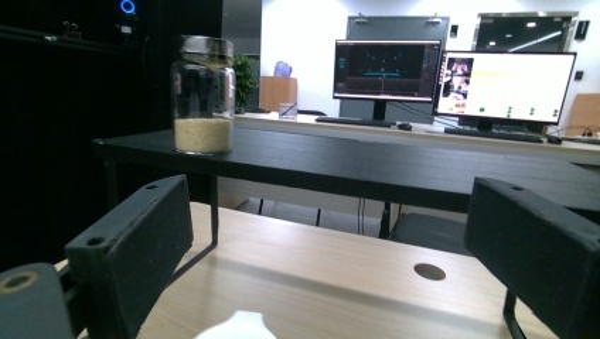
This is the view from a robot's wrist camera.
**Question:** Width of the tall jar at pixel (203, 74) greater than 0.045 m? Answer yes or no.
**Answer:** yes

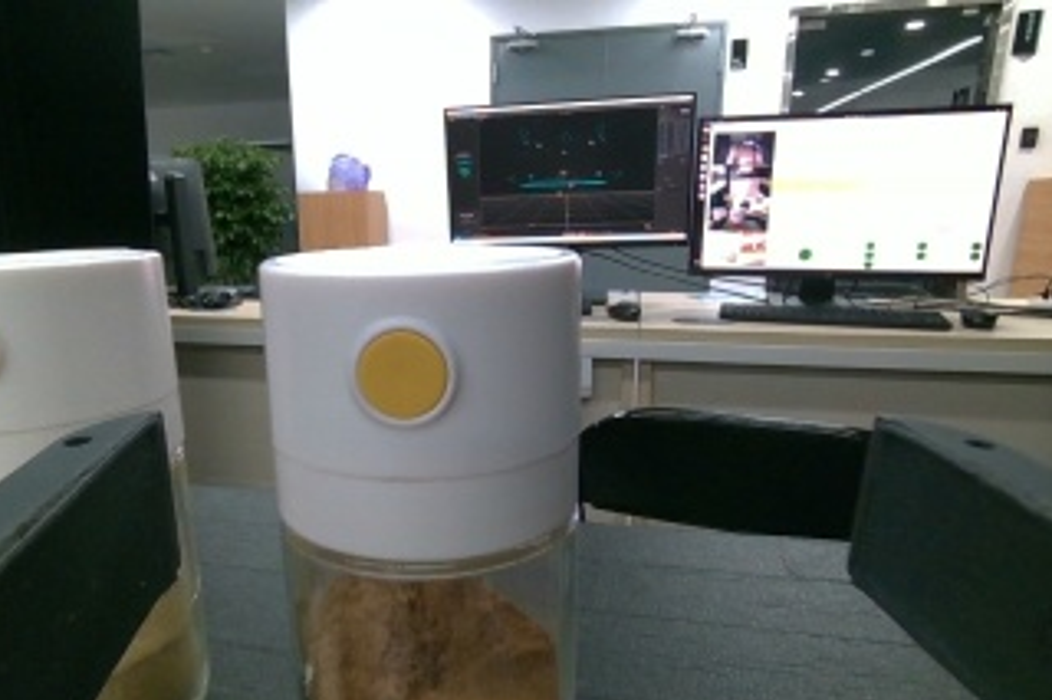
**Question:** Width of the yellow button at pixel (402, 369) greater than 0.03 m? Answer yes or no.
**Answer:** no

